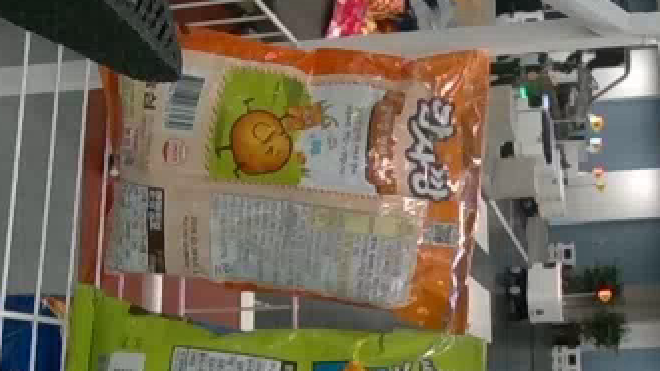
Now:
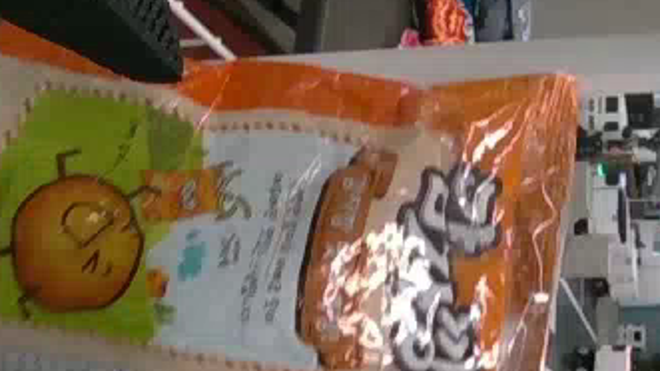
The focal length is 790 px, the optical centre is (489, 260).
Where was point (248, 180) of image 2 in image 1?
[335, 108]
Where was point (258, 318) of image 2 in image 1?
[348, 172]
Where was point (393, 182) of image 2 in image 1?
[404, 106]
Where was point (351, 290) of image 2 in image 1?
[388, 157]
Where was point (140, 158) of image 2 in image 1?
[282, 100]
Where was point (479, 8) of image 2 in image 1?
out of view
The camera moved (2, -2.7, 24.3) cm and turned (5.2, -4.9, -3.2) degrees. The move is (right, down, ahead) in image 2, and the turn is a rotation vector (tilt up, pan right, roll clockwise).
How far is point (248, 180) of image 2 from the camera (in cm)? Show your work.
Same point in image 1: (335, 108)
Lens distortion: small
With the camera's turn undone = (335, 108) rotated by (-5.2, 4.9, 3.2) degrees = (412, 176)
Shift in x = 412 − 248 = 164 px
Pixels from centre = 412 − 489 = -77 px
Depth = (focal length × move right − pixels from centre × move ahead) ÷ shift = (790 × 2 − (-77) × 24.3) ÷ 164 = (1580 − (-1871.1)) ÷ 164 = 3451.1 ÷ 164 = 21.0 cm
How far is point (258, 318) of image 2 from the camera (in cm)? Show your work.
Same point in image 1: (348, 172)
Lens distortion: small
With the camera's turn undone = (348, 172) rotated by (-5.2, 4.9, 3.2) degrees = (421, 239)
Shift in x = 421 − 258 = 163 px
Pixels from centre = 421 − 489 = -68 px
Depth = (focal length × move right − pixels from centre × move ahead) ÷ shift = (790 × 2 − (-68) × 24.3) ÷ 163 = (1580 − (-1652.4)) ÷ 163 = 3232.4 ÷ 163 = 19.8 cm
